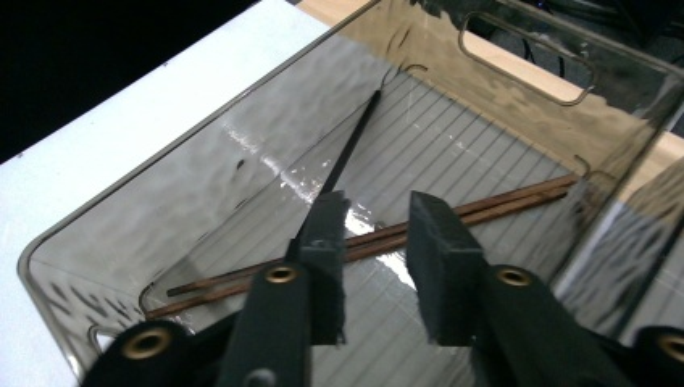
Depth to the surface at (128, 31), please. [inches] Looks like 11.6 in.
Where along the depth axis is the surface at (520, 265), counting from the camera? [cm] 19.4 cm or so.
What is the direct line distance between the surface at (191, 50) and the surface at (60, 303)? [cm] Close to 24.0 cm.
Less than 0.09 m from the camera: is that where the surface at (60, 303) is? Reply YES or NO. NO
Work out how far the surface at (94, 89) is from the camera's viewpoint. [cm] It's about 29.2 cm away.
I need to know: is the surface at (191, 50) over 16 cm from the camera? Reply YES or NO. YES
